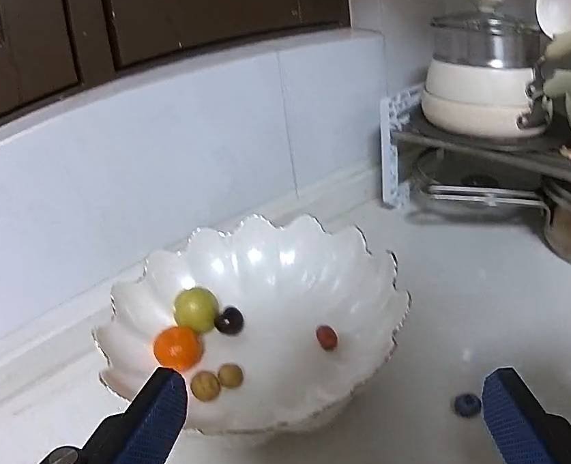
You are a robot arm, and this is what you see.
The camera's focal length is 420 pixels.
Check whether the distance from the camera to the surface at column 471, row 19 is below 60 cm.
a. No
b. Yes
b
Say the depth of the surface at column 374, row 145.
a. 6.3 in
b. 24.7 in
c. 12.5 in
b
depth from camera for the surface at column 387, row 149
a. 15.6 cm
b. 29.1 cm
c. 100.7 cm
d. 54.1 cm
d
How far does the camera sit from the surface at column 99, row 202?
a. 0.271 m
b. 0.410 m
b
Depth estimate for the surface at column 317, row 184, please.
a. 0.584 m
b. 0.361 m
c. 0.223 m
a
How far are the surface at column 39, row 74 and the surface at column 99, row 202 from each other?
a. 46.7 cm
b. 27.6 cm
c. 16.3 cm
c
